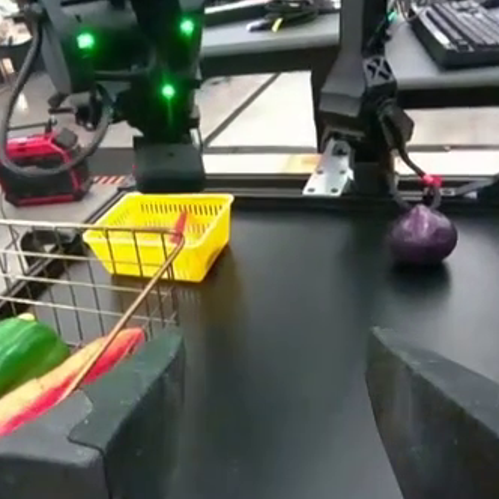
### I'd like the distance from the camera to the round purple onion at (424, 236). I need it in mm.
The round purple onion at (424, 236) sits about 474 millimeters away.

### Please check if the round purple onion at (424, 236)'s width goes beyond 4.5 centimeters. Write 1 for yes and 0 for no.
1

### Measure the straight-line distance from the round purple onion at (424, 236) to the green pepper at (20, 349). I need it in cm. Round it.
It comes to 38 centimeters.

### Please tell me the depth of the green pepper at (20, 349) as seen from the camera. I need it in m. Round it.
I'd say 0.39 meters.

